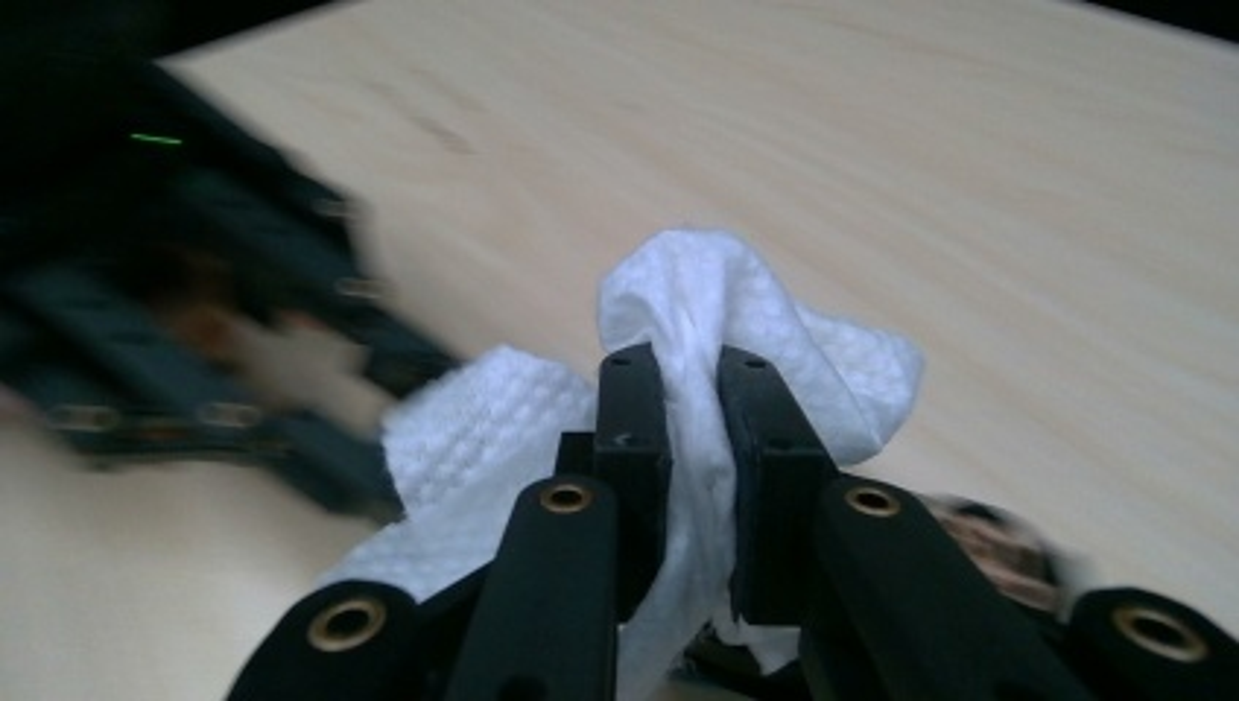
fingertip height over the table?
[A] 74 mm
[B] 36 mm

A

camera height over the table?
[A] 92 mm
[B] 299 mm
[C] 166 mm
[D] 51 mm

C

